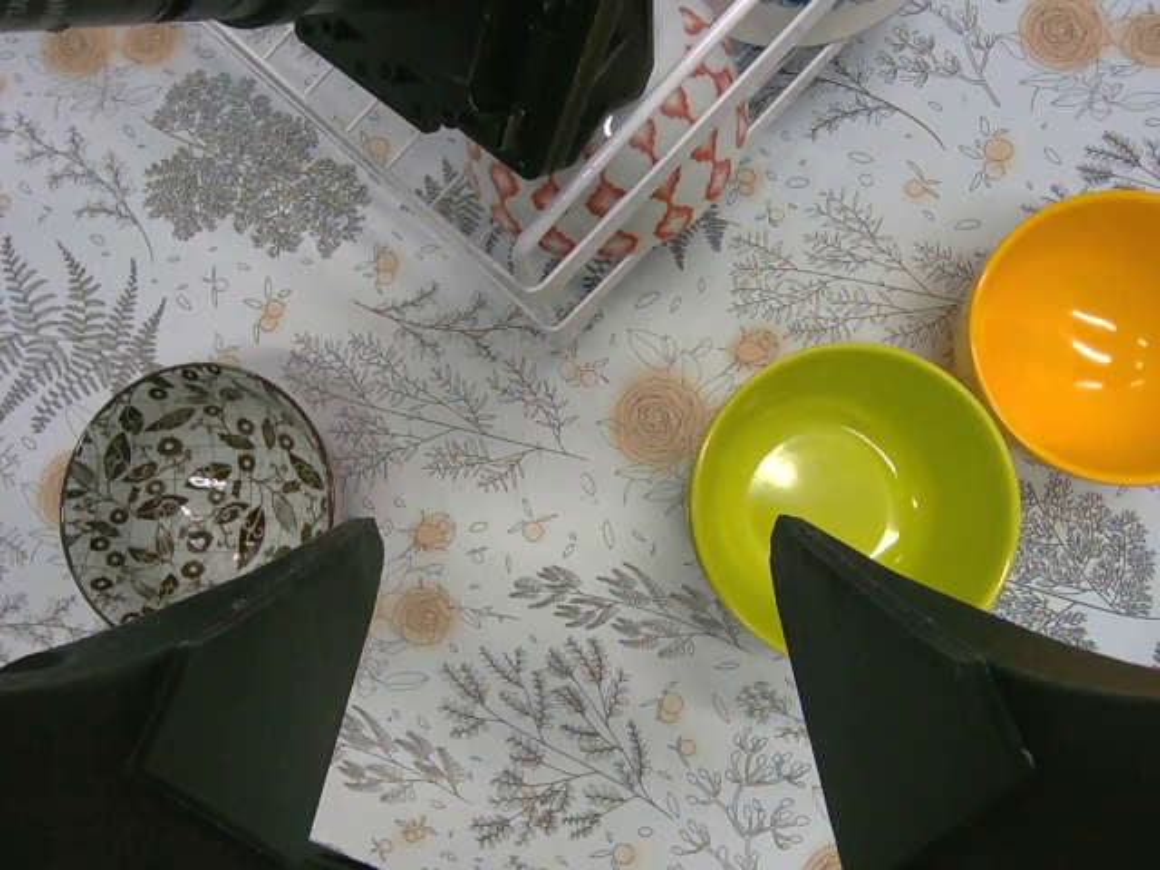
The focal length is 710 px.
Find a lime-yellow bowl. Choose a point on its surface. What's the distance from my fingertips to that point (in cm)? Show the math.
Where the fingertips would meet: at (574, 534), depth ≈ 14.9 cm
Lime-yellow bowl: at (856, 439), depth ≈ 28.7 cm
Forward = object depth − fingertip depth = 28.7 − 14.9 = 13.8 cm
Right of the fingertips ≈ 11.3 cm
Down from the fingertips ≈ -2.1 cm
Straight-line distance = √(forward² + right² + down²) = √(13.8² + 11.3² + (-2.1)²) = 18.0 cm
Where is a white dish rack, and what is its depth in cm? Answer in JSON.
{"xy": [336, 98], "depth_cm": 35.8}
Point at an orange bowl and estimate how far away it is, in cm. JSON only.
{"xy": [1064, 303], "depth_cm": 29.6}
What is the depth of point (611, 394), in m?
0.333
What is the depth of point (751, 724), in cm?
31.4
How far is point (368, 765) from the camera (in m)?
0.326
